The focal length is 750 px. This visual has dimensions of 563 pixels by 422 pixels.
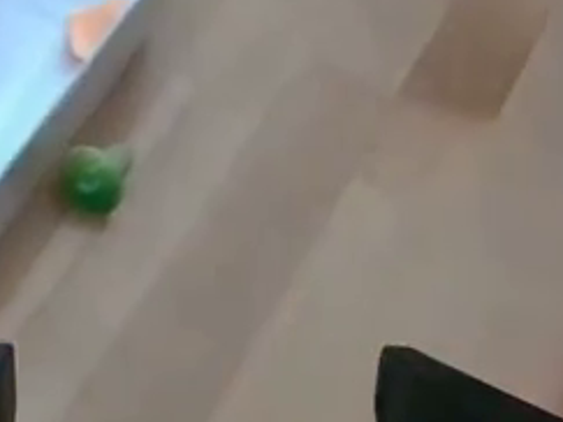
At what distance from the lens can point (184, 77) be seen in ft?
1.14

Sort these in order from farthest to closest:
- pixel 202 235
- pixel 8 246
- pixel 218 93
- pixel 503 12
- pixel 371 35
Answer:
pixel 503 12 → pixel 371 35 → pixel 218 93 → pixel 202 235 → pixel 8 246

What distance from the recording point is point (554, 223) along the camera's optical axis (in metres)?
0.38

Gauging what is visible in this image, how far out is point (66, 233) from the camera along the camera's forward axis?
0.997 feet

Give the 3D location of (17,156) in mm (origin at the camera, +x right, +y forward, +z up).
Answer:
(-82, 225, 17)

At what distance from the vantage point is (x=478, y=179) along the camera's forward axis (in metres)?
0.38

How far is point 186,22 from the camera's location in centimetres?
35.9

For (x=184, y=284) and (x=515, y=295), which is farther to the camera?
(x=515, y=295)

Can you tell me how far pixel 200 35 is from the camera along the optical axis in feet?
1.18

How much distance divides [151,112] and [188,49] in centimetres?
3.9

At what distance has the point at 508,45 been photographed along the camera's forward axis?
414 millimetres

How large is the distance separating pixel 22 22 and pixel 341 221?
6.68 inches

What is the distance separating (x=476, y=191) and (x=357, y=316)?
0.09 metres

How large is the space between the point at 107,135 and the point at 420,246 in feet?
0.49

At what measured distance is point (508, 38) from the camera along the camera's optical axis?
41.6 cm

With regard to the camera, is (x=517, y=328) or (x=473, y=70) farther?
(x=473, y=70)

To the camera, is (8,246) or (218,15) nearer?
(8,246)

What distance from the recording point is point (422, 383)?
0.10m

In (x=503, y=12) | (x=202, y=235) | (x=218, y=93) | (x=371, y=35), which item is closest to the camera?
(x=202, y=235)

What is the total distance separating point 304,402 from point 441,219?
0.11 meters

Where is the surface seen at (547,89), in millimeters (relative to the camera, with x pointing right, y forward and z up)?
(130, 411, 60)

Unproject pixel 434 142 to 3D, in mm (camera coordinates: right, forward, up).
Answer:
(70, 377, 32)

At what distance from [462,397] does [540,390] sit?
27.8 cm
